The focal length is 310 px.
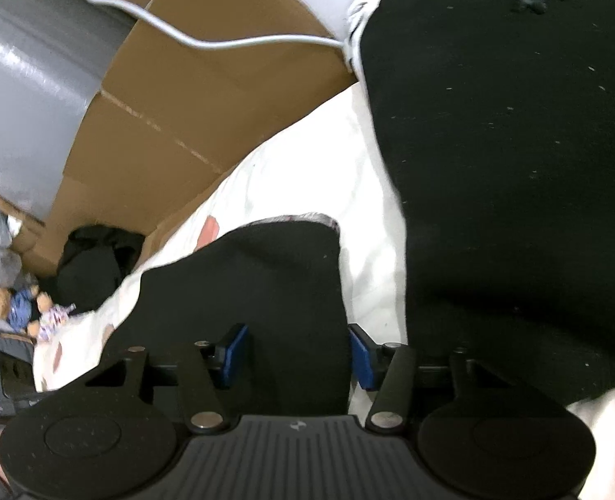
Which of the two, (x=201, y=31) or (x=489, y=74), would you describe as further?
(x=201, y=31)

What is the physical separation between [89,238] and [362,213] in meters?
0.58

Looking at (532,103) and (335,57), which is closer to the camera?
(532,103)

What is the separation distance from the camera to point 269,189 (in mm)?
247

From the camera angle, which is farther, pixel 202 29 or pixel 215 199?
pixel 215 199

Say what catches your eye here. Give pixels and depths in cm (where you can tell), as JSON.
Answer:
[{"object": "larger black garment", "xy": [508, 164], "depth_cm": 8.3}, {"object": "white cable", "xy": [241, 41]}]

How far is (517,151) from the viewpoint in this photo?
0.08m

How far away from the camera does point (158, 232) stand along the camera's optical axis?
50.6cm

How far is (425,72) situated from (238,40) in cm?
18.7

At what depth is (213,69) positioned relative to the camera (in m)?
0.27

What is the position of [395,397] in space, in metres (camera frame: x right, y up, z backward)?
(0.021, -0.034, -0.064)

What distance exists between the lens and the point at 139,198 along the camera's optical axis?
0.45 meters

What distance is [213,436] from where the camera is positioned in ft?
0.16

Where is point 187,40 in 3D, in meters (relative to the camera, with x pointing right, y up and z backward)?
(-0.106, 0.189, -0.213)

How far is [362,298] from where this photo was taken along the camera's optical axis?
162mm

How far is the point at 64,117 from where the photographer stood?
360 millimetres

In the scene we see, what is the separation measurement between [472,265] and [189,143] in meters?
0.36

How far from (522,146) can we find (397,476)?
0.10m
